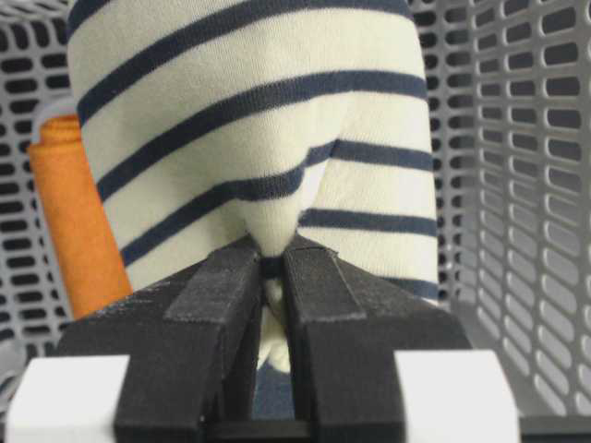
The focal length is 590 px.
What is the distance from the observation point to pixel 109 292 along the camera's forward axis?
0.346 meters

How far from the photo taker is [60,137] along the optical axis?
316mm
